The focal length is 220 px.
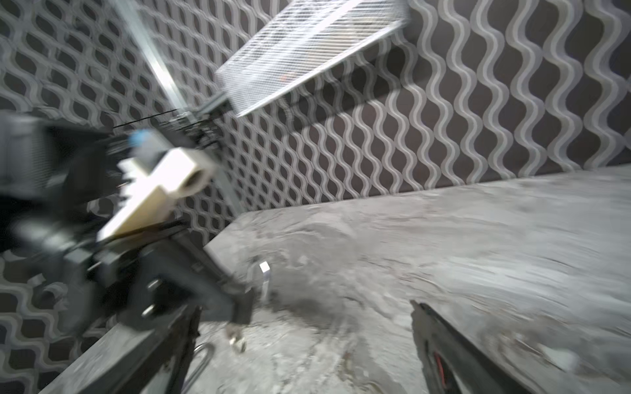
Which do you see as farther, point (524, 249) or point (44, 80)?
point (44, 80)

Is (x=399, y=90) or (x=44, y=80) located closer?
(x=399, y=90)

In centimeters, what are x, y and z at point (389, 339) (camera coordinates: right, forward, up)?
(10.3, 26.4, -16.7)

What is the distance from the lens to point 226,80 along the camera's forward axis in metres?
0.521

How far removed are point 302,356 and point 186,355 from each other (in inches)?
10.08

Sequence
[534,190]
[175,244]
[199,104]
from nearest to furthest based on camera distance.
[175,244], [534,190], [199,104]

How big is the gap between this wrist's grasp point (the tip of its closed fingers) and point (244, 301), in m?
0.098

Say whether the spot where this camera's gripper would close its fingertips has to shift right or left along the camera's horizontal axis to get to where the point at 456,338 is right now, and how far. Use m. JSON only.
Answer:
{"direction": "right", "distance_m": 0.050}

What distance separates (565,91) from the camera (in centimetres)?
35.5

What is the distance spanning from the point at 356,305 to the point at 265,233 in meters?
0.386

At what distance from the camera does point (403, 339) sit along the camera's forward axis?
0.258 metres

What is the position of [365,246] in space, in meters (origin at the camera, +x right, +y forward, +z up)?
(0.117, 0.421, -0.100)

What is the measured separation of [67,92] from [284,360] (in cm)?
82.7

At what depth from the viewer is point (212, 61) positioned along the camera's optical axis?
2.259 feet

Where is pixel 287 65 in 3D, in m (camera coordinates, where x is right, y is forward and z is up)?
(-0.034, 0.435, 0.233)

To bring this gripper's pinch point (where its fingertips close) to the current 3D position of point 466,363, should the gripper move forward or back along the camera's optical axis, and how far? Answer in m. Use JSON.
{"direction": "back", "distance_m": 0.030}

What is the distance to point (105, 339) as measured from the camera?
53.3 cm

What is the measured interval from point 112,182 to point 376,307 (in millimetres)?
339

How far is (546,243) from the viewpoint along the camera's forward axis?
0.923ft

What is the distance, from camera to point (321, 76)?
551mm

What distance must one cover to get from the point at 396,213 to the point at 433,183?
13.7 cm

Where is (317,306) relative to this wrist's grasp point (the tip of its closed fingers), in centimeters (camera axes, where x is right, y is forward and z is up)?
(2.3, 25.6, -12.2)

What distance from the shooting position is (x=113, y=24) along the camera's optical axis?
27.63 inches

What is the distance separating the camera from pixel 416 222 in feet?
1.379

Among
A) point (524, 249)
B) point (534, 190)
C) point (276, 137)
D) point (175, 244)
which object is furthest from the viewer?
point (276, 137)

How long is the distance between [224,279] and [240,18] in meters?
0.644
